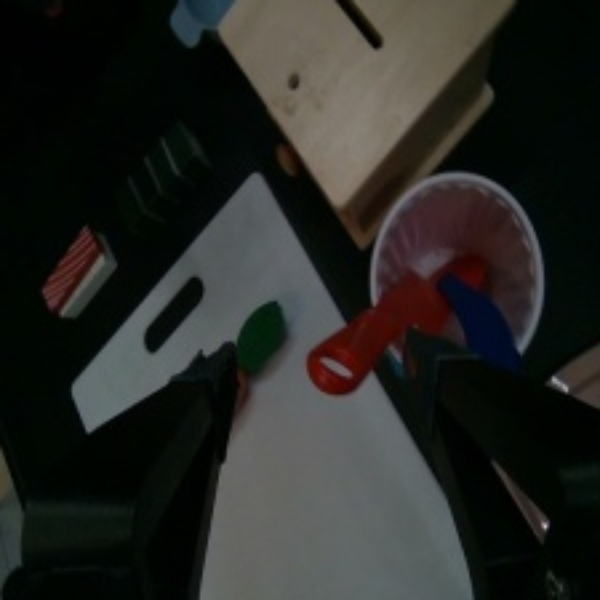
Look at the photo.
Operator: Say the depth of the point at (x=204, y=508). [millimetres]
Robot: About 111 millimetres
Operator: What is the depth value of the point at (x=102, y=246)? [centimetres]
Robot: About 45.1 centimetres
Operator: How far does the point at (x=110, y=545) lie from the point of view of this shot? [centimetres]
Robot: About 7.0 centimetres
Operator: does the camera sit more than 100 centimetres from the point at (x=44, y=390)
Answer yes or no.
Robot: No
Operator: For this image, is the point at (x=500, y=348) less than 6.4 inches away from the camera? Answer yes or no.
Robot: No
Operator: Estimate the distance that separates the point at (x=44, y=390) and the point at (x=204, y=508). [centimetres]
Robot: About 45.4 centimetres
